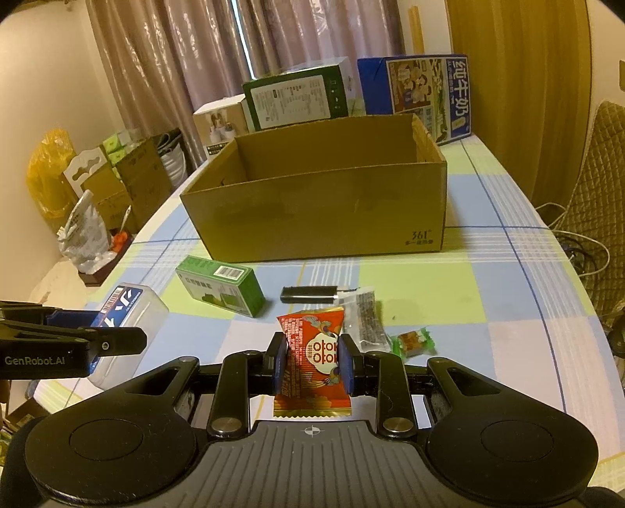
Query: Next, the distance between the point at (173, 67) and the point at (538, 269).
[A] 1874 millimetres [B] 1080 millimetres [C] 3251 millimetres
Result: [A]
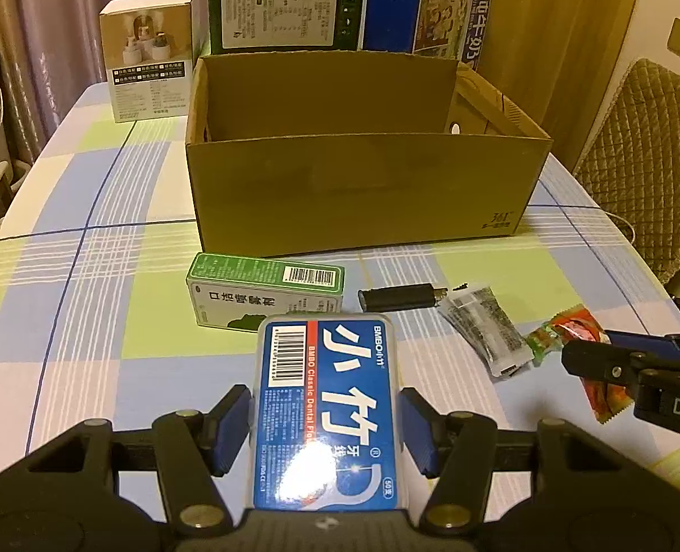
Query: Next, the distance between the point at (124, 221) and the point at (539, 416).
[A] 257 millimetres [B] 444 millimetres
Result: [B]
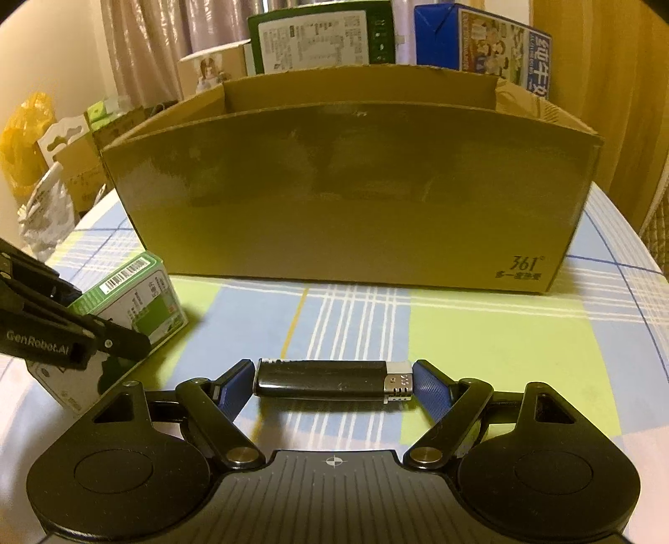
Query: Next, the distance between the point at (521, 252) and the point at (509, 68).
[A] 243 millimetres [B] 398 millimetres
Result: [B]
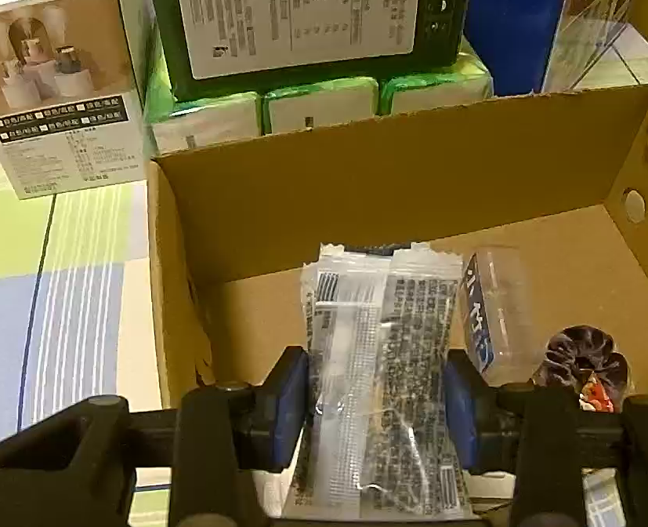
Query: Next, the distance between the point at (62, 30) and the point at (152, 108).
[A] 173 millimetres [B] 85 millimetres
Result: [B]
